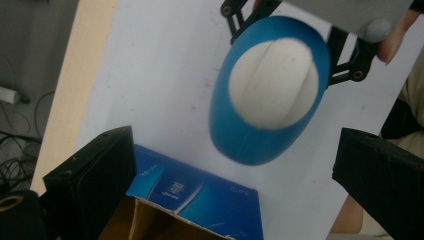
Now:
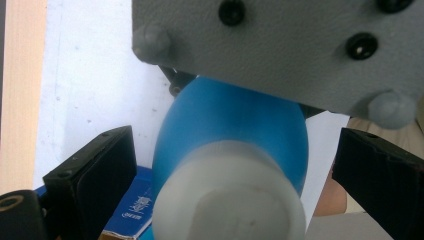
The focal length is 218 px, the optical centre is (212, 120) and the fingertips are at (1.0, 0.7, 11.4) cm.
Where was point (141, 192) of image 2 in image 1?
[175, 178]
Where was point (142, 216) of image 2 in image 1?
[179, 197]
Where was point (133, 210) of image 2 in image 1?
[171, 191]
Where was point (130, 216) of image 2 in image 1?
[169, 195]
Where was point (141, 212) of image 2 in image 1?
[178, 194]
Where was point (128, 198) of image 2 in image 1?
[165, 181]
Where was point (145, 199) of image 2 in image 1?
[180, 185]
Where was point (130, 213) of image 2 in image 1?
[169, 193]
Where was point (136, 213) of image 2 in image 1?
[174, 194]
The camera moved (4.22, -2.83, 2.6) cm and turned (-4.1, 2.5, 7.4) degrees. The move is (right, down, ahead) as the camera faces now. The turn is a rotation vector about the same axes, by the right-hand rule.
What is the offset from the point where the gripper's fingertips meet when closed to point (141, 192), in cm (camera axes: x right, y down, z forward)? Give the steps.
In image 1: (175, 178)
Lens distortion: small
With the camera's turn undone = (175, 178) rotated by (4.1, -2.5, -7.4) degrees = (173, 167)
Parallax in x = 173 − 141 = 32 px
Pixels from centre = 173 − 212 = -39 px
Depth = (focal length × move right − pixels from centre × move ahead) ÷ parallax = (218 × 4.22 − (-39) × 2.6) ÷ 32 = (919.96 − (-101.4)) ÷ 32 = 1021.36 ÷ 32 = 31.9 cm
Right of the camera = (x − centre x) × depth ÷ focal length = (141 − 212) × 31.9 ÷ 218 = -10.4 cm
Down from the camera = (y − centre y) × depth ÷ focal length = (192 − 120) × 31.9 ÷ 218 = 10.5 cm
From the fingertips = (right, down, depth) − fingertips = (-10.4, 10.5, 31.9) − (1.0, 0.7, 11.4) = (-11.4, 9.8, 20.5) cm
Would closing now pinch that exact spot? no
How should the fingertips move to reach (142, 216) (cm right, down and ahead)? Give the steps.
In image 1: (179, 197)
Lens distortion: small
With the camera's turn undone = (179, 197) rotated by (4.1, -2.5, -7.4) degrees = (179, 184)
Parallax in x = 179 − 142 = 37 px
Pixels from centre = 179 − 212 = -33 px
Depth = (focal length × move right − pixels from centre × move ahead) ÷ parallax = (218 × 4.22 − (-33) × 2.6) ÷ 37 = (919.96 − (-85.8)) ÷ 37 = 1005.76 ÷ 37 = 27.2 cm
Right of the camera ≈ -8.8 cm
Down from the camera ≈ 12.2 cm
From the fingertips = (right, down, depth) − fingertips = (-8.8, 12.2, 27.2) − (1.0, 0.7, 11.4) = (-9.8, 11.5, 15.8) cm
Would closing now pinch that exact spot? no
